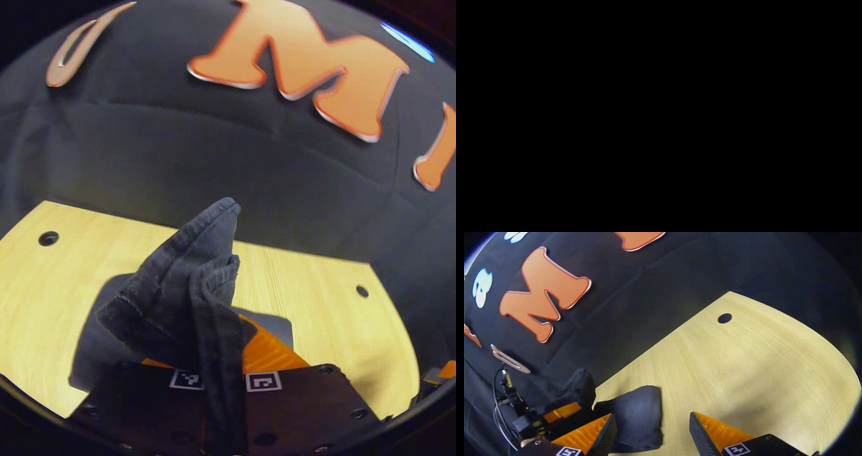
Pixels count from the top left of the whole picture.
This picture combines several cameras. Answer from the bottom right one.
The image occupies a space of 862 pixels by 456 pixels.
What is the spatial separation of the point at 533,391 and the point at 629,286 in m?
0.87

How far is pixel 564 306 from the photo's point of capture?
0.41 m

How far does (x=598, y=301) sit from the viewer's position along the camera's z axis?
44.1cm

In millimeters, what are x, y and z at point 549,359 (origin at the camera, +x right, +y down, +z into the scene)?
(-509, 69, 514)

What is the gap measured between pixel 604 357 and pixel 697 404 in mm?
451

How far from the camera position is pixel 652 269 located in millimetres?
419

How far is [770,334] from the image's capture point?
329 mm

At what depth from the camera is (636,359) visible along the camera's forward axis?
2.173 ft

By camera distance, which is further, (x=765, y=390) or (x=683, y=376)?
(x=683, y=376)

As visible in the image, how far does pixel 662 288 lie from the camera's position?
47.2cm

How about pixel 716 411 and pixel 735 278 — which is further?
pixel 735 278

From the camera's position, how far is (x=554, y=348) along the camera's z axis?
49.3 centimetres

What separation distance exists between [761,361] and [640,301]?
0.42 meters

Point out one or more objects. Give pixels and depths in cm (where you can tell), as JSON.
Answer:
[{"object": "light wooden table", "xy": [756, 378], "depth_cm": 27.2}, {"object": "jeans", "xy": [636, 416], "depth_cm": 37.3}, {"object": "cable", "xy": [496, 411]}]

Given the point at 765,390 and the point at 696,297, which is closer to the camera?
the point at 765,390

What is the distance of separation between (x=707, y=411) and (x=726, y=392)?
0.06 m

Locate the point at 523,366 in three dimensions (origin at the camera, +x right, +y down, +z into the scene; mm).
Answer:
(-715, 118, 486)

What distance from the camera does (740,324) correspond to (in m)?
0.43
